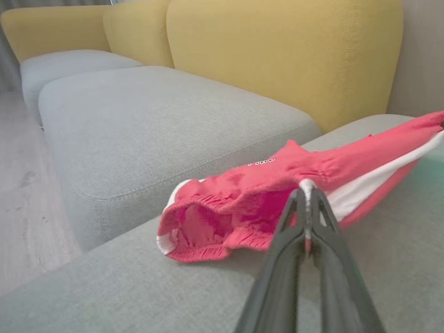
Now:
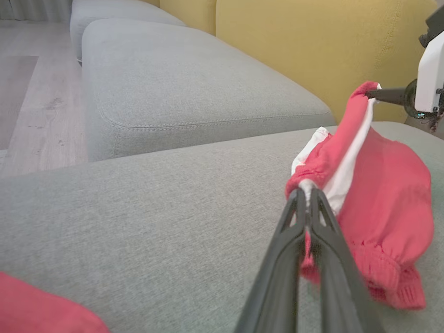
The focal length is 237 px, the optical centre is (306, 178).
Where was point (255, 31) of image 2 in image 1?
[214, 54]
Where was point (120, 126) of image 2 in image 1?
[100, 199]
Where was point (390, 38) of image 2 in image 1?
[354, 33]
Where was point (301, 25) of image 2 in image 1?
[259, 38]
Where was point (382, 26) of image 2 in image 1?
[342, 22]
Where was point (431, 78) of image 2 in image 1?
moved
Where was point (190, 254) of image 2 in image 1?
out of view
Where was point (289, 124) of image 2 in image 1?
[276, 145]
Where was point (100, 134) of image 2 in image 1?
[81, 213]
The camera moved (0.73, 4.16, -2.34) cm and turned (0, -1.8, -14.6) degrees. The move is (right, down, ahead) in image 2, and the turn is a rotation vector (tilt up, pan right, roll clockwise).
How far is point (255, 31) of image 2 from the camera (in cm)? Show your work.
Same point in image 1: (214, 54)
Lens distortion: small
Corrected for the turn = (214, 54) rotated by (0, 1.8, 14.6) degrees = (256, 37)
Shift in y = 37 - 31 = 6 px, too small to triangulate
Estimated depth ≈ 99.3 cm
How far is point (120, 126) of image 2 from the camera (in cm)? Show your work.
Same point in image 1: (100, 199)
Lens distortion: too large to triangulate
Estimated depth ≈ 38.9 cm
